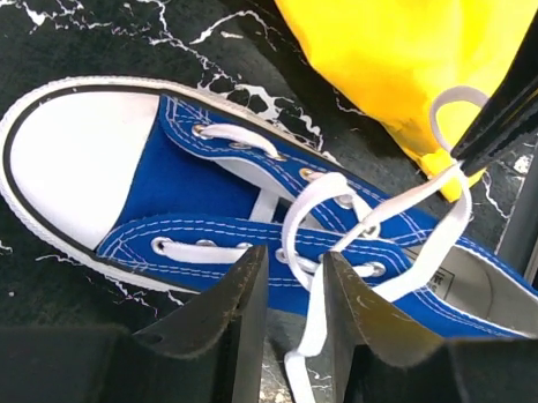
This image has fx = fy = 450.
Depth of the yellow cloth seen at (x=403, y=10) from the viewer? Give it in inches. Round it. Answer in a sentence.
The estimated depth of the yellow cloth seen at (x=403, y=10) from the camera is 9 in.

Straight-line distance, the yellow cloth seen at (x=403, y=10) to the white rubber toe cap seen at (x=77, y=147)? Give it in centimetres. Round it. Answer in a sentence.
The distance from the yellow cloth seen at (x=403, y=10) to the white rubber toe cap seen at (x=77, y=147) is 17 cm.

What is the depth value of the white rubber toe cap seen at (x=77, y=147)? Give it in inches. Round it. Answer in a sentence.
From the lens, the white rubber toe cap seen at (x=77, y=147) is about 7 in away.

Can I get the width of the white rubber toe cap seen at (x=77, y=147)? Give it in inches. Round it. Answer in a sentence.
The breadth of the white rubber toe cap seen at (x=77, y=147) is about 2 in.

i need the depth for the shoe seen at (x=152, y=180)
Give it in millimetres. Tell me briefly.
The shoe seen at (x=152, y=180) sits 177 mm from the camera.

